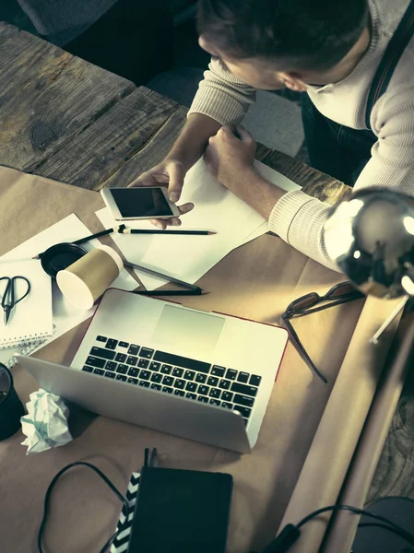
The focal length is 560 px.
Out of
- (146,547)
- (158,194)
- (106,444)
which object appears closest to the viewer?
(146,547)

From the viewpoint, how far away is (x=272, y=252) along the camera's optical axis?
42.2 inches

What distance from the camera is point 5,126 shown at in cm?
127

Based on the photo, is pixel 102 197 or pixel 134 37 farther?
pixel 134 37

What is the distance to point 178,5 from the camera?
2.55m

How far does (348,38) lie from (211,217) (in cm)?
42

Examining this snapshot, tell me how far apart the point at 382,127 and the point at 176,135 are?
44 cm

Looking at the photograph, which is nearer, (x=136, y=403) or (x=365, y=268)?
(x=365, y=268)

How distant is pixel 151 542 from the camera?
763 mm

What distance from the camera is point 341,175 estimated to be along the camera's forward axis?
1587mm

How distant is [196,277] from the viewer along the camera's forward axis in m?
1.05

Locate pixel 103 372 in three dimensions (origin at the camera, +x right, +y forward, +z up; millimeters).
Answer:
(-176, 953, -164)

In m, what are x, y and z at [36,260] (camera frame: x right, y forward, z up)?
(-0.33, 1.09, 0.03)

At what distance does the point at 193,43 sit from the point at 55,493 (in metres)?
2.22

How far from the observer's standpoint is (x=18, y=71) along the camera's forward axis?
1.34 metres

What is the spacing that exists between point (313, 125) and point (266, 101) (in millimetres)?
575

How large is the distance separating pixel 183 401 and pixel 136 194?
0.51 m

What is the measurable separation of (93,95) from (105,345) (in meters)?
0.63

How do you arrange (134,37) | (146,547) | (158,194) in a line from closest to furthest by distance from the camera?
(146,547) < (158,194) < (134,37)

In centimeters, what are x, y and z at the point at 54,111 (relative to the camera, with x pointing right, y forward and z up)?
(-35, 128, 38)

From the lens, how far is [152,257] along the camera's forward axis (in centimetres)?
108

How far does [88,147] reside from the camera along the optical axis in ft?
4.02

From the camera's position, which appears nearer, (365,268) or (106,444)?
(365,268)
